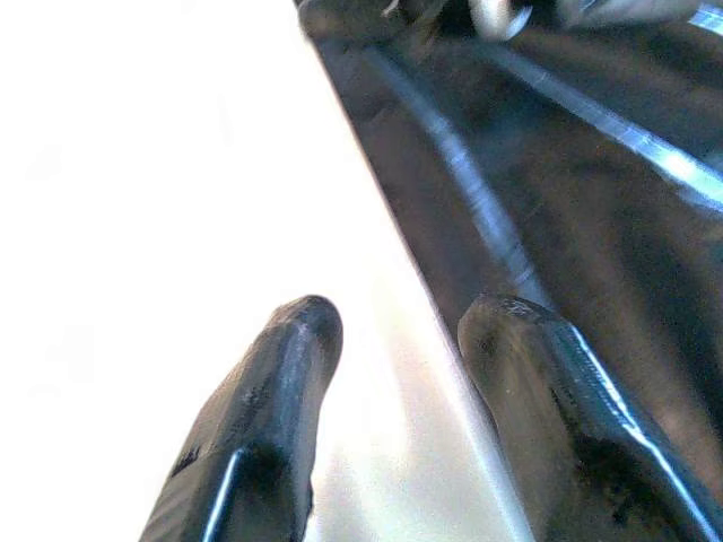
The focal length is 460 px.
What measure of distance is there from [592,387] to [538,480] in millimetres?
18

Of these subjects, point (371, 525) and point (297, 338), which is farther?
point (371, 525)

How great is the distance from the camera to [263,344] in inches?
2.90

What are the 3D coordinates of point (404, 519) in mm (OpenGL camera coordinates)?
(9, -62, -115)

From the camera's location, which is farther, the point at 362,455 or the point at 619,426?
the point at 362,455

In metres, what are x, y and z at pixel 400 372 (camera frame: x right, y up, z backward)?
(0.010, -0.029, -0.136)

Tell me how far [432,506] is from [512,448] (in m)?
0.050

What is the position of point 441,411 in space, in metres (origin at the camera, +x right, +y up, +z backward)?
(0.021, -0.039, -0.129)

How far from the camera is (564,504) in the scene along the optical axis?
0.062m

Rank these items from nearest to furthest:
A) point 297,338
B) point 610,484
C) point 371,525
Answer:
point 610,484
point 297,338
point 371,525

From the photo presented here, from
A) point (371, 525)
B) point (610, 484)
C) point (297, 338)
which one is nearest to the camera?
point (610, 484)

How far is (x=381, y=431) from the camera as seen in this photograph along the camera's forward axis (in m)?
0.127

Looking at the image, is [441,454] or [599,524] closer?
[599,524]

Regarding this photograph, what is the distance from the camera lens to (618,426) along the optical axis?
5.7cm

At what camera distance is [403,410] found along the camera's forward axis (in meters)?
0.130

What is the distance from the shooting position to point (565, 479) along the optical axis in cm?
6.1

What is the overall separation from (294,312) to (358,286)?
0.230 ft

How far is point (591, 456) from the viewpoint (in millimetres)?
57

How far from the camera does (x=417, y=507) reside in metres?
0.116

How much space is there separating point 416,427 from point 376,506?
2.3cm

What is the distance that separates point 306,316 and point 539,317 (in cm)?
4.0

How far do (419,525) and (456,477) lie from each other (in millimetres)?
15

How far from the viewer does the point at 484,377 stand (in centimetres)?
9.0
